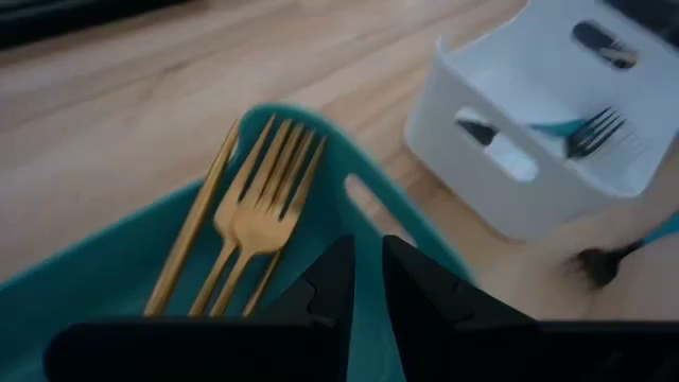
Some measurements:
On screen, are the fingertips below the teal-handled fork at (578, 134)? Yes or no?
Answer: yes
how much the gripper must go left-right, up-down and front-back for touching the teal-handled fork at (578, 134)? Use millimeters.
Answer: right: 198 mm; up: 3 mm; forward: 205 mm
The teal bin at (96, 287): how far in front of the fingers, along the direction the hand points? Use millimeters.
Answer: 27 mm
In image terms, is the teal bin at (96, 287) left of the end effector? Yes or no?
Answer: yes
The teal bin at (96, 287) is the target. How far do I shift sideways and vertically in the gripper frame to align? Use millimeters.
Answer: left: 116 mm; down: 32 mm
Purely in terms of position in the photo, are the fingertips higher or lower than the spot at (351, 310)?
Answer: higher
